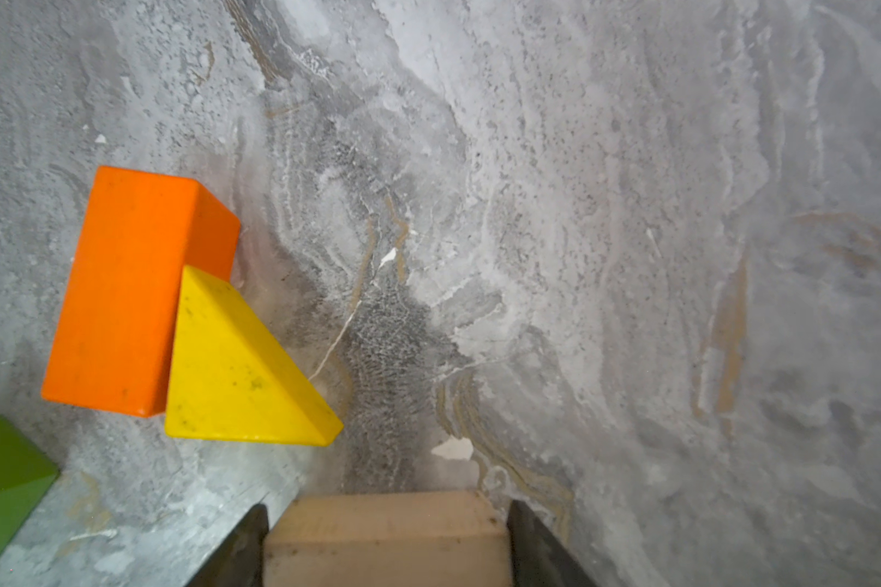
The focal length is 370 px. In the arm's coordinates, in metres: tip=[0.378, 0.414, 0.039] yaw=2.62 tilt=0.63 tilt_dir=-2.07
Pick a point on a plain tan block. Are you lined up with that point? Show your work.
Plain tan block: pixel (385, 564)
Spot straight below the gripper: (393, 525)
Offset right in the picture ~ -0.002 m
Offset up in the picture ~ -0.001 m
Picture right, in the arm's axes = (cos(yaw), sin(yaw)) = (cos(2.62), sin(2.62)) = (-0.867, 0.498)
Picture up, in the arm's axes = (-sin(yaw), cos(yaw)) = (-0.498, -0.867)
Move = offset right * picture right + offset up * picture up = -0.002 * (-0.867, 0.498) + (-0.001) * (-0.498, -0.867) = (0.002, 0.000) m
Goal = tip + move = (0.378, 0.414) + (0.002, 0.000) = (0.380, 0.414) m
Distance to move = sqrt(0.002**2 + 0.000**2) = 0.002 m
Lined up (within 0.02 m)? 0.002 < 0.02, so yes
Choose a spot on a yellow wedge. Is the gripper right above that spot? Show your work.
Yellow wedge: pixel (233, 368)
Spot straight below the gripper: (393, 525)
Offset right in the picture ~ -0.040 m
Offset up in the picture ~ 0.037 m
Picture right, in the arm's axes = (cos(yaw), sin(yaw)) = (cos(2.62), sin(2.62)) = (-0.867, 0.498)
Picture up, in the arm's axes = (-sin(yaw), cos(yaw)) = (-0.498, -0.867)
Move = offset right * picture right + offset up * picture up = -0.040 * (-0.867, 0.498) + 0.037 * (-0.498, -0.867) = (0.016, -0.052) m
Goal = tip + move = (0.378, 0.414) + (0.016, -0.052) = (0.394, 0.362) m
Distance to move = sqrt(0.016**2 + (-0.052)**2) = 0.054 m
Lined up (within 0.02 m)? 0.054 >= 0.02, so no
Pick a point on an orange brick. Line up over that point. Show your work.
Orange brick: pixel (126, 294)
Spot straight below the gripper: (393, 525)
Offset right in the picture ~ -0.068 m
Offset up in the picture ~ 0.054 m
Picture right, in the arm's axes = (cos(yaw), sin(yaw)) = (cos(2.62), sin(2.62)) = (-0.867, 0.498)
Picture up, in the arm's axes = (-sin(yaw), cos(yaw)) = (-0.498, -0.867)
Move = offset right * picture right + offset up * picture up = -0.068 * (-0.867, 0.498) + 0.054 * (-0.498, -0.867) = (0.032, -0.081) m
Goal = tip + move = (0.378, 0.414) + (0.032, -0.081) = (0.410, 0.333) m
Distance to move = sqrt(0.032**2 + (-0.081)**2) = 0.087 m
Lined up before the move (within 0.02 m)? 0.087 >= 0.02, so no
